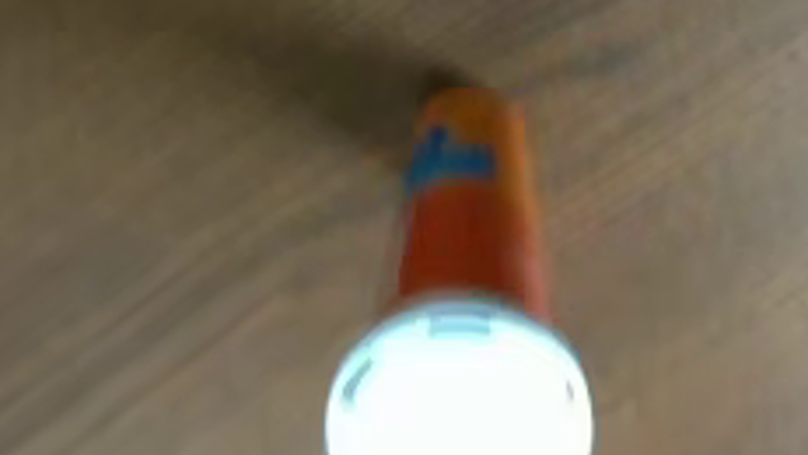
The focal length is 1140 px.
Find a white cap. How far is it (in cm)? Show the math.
Position in the image: (459, 425)
Edge pixels: (327, 425), (589, 425)
Apparent size = 589 - 327 = 262 px
True size ≈ 3.5 cm
Distance = focal length × true size / apparent size = 1140 × 3.5 / 262 = 15.2 cm
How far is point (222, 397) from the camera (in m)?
0.294
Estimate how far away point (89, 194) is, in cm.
27.5
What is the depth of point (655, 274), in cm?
28.6
